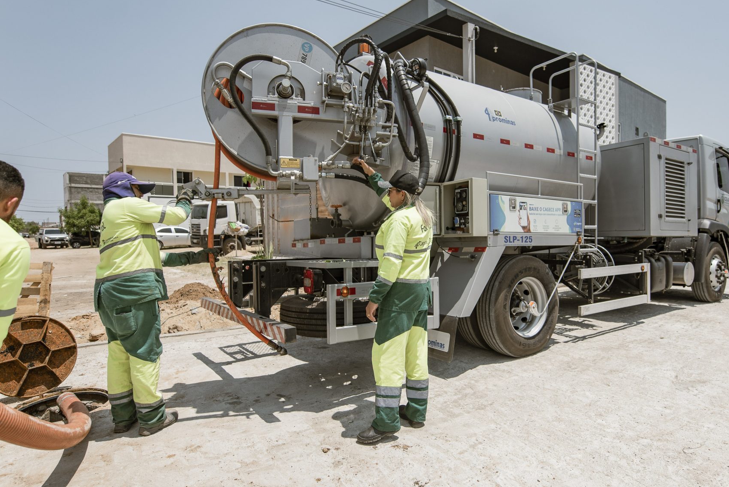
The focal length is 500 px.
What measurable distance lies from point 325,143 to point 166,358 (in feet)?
10.1

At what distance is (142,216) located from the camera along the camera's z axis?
368 cm

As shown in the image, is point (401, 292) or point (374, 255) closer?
point (401, 292)

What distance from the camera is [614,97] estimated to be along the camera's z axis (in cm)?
710

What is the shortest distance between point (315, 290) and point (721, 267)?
8275mm

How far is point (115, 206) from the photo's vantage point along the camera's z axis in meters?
3.67

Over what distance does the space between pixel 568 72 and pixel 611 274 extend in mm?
2893

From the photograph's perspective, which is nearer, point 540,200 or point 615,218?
point 540,200

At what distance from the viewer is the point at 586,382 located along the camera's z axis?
4.45 meters

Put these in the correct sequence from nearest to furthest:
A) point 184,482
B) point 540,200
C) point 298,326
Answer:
point 184,482, point 298,326, point 540,200

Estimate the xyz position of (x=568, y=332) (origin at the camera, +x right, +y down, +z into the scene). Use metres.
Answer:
(2.77, 1.20, 6.52)

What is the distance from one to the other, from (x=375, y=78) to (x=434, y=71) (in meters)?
1.32

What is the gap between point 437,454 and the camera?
10.3 ft

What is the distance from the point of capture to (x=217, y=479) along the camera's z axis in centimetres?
296

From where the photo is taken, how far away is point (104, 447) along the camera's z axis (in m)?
3.51

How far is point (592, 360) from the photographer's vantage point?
16.8 feet

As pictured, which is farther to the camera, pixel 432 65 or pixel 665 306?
pixel 665 306

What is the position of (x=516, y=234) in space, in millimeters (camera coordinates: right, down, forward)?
(1584, -92, 5033)

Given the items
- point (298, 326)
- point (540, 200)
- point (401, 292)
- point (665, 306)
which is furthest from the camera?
point (665, 306)

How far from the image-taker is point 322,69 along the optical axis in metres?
4.30

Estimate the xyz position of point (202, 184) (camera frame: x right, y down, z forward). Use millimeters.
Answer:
(-1259, -463, 4056)

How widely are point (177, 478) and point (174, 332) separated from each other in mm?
4263

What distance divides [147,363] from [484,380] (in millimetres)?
2848
